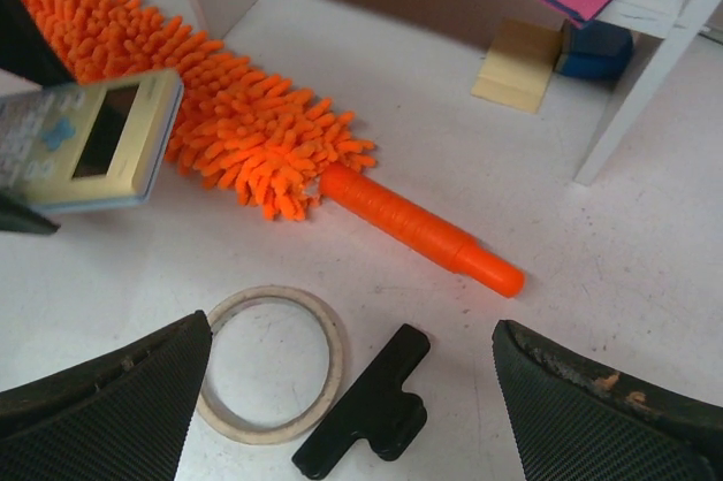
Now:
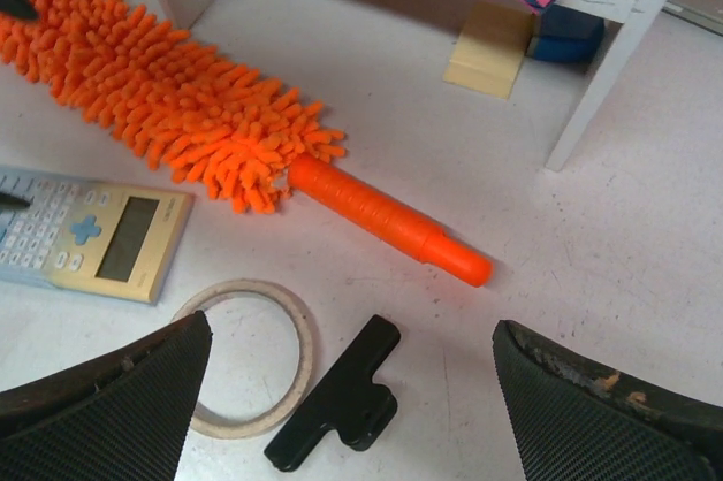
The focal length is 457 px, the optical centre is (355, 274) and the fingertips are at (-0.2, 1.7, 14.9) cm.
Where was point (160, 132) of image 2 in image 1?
[194, 139]
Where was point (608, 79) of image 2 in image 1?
[645, 94]
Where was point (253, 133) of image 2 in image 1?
[287, 141]
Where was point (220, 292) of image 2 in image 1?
[249, 298]
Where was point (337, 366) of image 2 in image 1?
[367, 374]
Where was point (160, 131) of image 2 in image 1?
[194, 138]
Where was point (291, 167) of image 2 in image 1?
[323, 175]
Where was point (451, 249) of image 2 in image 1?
[483, 259]
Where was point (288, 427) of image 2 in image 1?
[316, 434]
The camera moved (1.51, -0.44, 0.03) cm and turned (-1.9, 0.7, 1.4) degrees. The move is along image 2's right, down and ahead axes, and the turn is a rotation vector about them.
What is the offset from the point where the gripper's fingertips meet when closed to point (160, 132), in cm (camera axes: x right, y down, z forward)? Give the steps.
In image 1: (194, 139)
Lens distortion: small
Without the rotation = (194, 139) rotated by (1.9, -0.7, -1.4) degrees = (183, 126)
Shift in x = 183 - 160 = 23 px
Pixels from centre = 183 - 355 = -172 px
Depth = (focal length × move right - pixels from centre × move ahead) / shift = (457 × 1.51 - (-172) × 0.03) / 23 = (690.07 - (-5.16)) / 23 = 695.23 / 23 = 30.2 cm
Right of the camera = (x - centre x) × depth / focal length = (160 - 355) × 30.2 / 457 = -12.9 cm
Down from the camera = (y - centre y) × depth / focal length = (132 - 274) × 30.2 / 457 = -9.4 cm
From the fingertips = (right, down, depth) - fingertips = (-12.9, -9.4, 30.2) - (-0.2, 1.7, 14.9) = (-12.7, -11.1, 15.3) cm
Between the fingers? no
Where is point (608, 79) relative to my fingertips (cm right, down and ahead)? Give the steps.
In image 1: (645, 94)
Lens distortion: small
Without the rotation = (645, 94) rotated by (1.9, -0.7, -1.4) degrees = (637, 71)
Shift in x = 637 - 608 = 29 px
Pixels from centre = 637 - 355 = 282 px
Depth = (focal length × move right - pixels from centre × move ahead) / shift = (457 × 1.51 - 282 × 0.03) / 29 = (690.07 - 8.46) / 29 = 681.61 / 29 = 23.5 cm
Right of the camera = (x - centre x) × depth / focal length = (608 - 355) × 23.5 / 457 = 13.0 cm
Down from the camera = (y - centre y) × depth / focal length = (79 - 274) × 23.5 / 457 = -10.0 cm
From the fingertips = (right, down, depth) - fingertips = (13.0, -10.0, 23.5) - (-0.2, 1.7, 14.9) = (13.2, -11.7, 8.6) cm
Between the fingers? no
